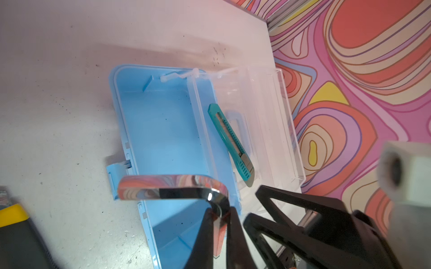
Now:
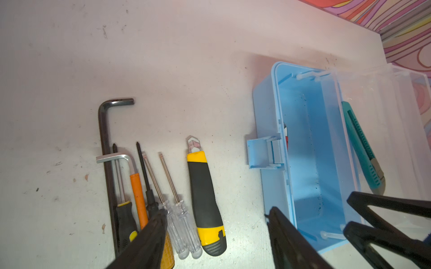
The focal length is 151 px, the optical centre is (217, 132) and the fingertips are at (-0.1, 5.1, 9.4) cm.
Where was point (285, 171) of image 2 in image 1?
[140, 204]
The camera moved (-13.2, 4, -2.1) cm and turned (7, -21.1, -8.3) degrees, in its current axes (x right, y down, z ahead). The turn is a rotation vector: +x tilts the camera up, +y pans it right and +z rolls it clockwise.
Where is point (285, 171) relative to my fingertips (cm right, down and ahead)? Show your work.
Same point in image 1: (140, 204)
Lens distortion: small
With the camera's turn undone = (140, 204) rotated by (-7, 21.1, 8.3) degrees = (189, 210)
Disparity in x = 189 - 285 = -96 px
Pixels from centre = 189 - 217 = -28 px
Depth = (focal length * move right - pixels from centre * move ahead) / disparity = (151 * (-13.2) - (-28) * (-2.1)) / (-96) = (-1993.2 - 58.8) / (-96) = -2052 / (-96) = 21.4 cm
Right of the camera: about 9.7 cm
Down from the camera: about 5.3 cm
Offset = (right, down, depth) - fingertips = (9.7, 5.3, 21.4) - (-0.1, 5.1, 9.4) = (9.8, 0.2, 12.0) cm
Between the fingers? no
